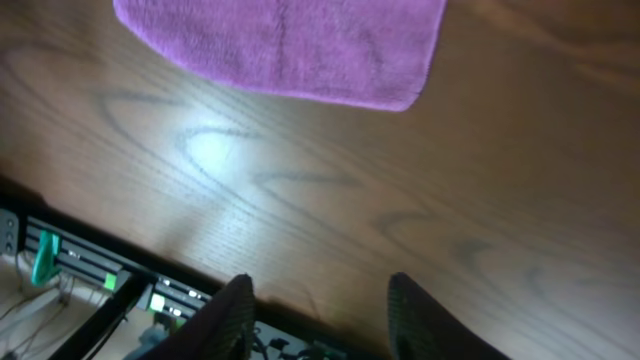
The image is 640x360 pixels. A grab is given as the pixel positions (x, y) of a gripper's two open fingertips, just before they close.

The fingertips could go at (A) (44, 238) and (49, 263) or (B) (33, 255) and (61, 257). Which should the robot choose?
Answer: B

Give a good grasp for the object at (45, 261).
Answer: [[34, 254], [59, 261]]

